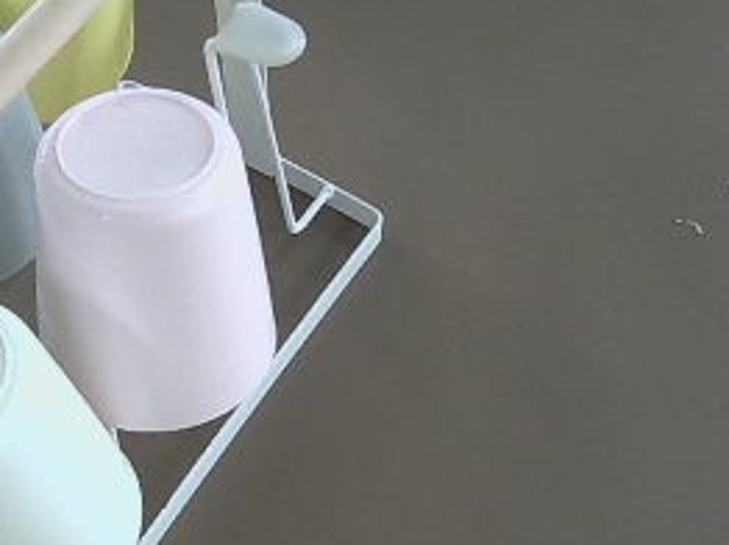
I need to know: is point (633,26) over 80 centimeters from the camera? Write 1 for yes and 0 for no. 0
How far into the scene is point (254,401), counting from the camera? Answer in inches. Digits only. 19.2
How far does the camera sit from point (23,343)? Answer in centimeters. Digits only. 32.2
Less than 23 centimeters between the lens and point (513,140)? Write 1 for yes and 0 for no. 0
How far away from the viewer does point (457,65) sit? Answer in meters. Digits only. 0.580
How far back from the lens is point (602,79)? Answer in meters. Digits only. 0.579
